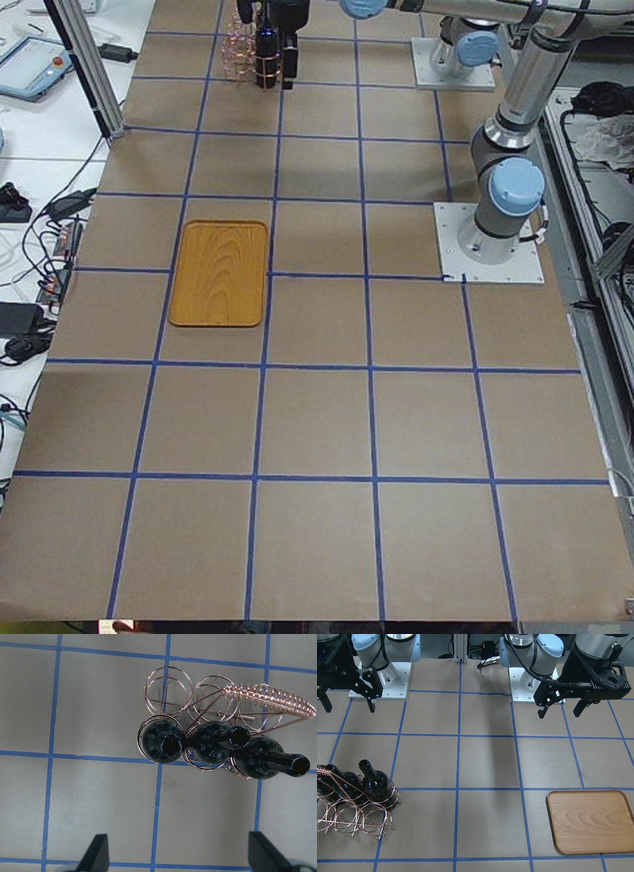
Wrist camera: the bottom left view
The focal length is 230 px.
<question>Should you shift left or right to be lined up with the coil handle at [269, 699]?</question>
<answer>right</answer>
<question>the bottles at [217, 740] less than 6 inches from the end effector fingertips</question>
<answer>no</answer>
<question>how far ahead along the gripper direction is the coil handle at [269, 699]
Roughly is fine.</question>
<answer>roughly 6 centimeters</answer>
